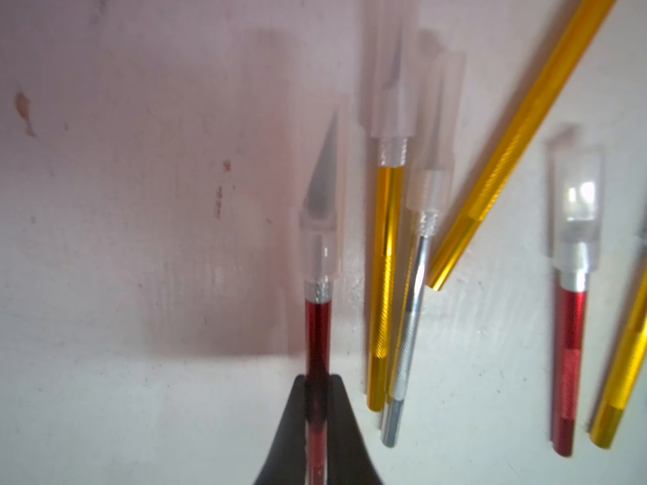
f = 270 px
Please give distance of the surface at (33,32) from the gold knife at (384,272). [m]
Looks like 0.117 m.
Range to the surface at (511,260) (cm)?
10.5 cm.
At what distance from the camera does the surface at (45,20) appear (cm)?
Roughly 6.6 cm.
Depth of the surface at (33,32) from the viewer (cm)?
Maybe 6.6 cm.
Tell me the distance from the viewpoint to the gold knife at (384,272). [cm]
It's about 9.6 cm away.
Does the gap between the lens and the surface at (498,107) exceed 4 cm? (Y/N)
Y.
